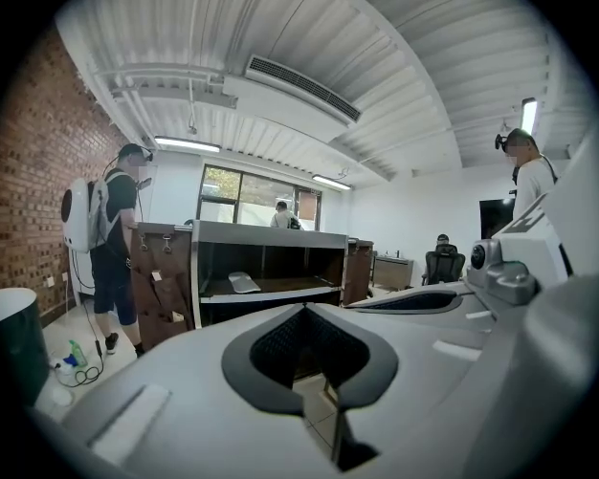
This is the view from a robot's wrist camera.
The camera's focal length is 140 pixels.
**the camera and point <291, 146> less than 13 ft apart? (Y/N)**
Y

**How far from the camera would you say point <357, 193> is, in feet?**
approximately 13.9 ft

**How far back from the lens is point <251, 113>, in feet?**
approximately 4.6 ft

**Find the depth of point <370, 257>. In feet, please.**
approximately 3.0 ft

